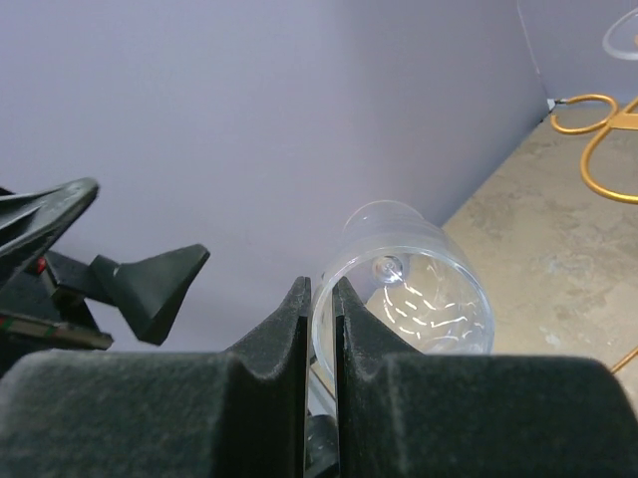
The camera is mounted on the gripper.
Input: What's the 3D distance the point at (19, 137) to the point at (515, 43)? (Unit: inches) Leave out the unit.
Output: 33.1
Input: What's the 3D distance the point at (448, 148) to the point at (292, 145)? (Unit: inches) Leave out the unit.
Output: 12.5
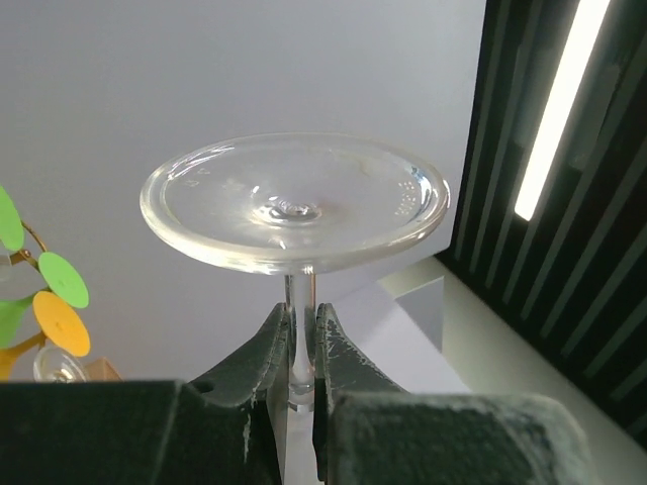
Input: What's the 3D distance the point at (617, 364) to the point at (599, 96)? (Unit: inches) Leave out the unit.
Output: 50.7
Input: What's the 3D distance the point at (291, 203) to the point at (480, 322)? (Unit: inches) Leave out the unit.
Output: 103.1
